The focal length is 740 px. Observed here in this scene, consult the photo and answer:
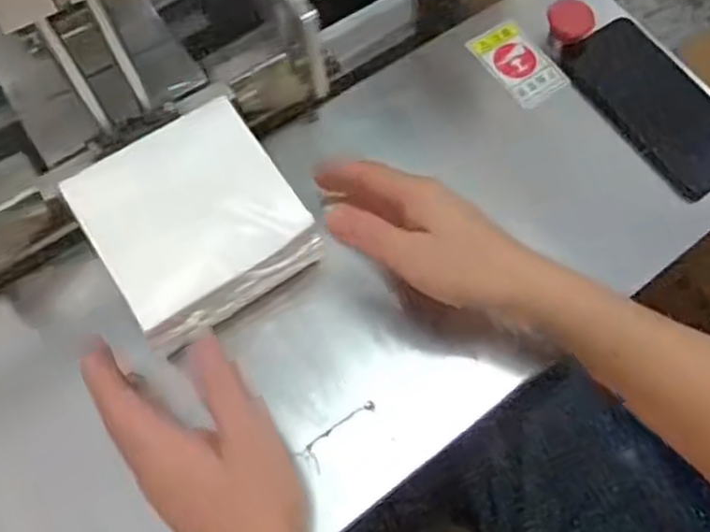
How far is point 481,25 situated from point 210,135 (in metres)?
0.345

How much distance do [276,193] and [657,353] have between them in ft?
0.820

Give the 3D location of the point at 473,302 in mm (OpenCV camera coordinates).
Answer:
(71, 18, 434)

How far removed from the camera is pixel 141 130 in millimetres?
499

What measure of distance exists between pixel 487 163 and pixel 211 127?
413mm

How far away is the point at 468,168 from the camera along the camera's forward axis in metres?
0.836

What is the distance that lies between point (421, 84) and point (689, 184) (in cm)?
35.3

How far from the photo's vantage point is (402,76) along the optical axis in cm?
81.2

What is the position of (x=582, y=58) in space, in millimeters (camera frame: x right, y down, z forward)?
(189, -172, 571)

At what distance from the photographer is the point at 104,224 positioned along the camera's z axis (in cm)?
46.3

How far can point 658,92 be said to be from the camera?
559 millimetres

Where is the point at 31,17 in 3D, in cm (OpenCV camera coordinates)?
(-15.9, -12.6, 36.8)

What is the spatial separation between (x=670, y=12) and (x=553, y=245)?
0.847 m

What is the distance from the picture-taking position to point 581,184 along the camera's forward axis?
29.84 inches

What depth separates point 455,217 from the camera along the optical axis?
0.433 meters

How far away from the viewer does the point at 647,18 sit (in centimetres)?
141.5

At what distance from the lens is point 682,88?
1.831ft

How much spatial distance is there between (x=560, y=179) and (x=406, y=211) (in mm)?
393
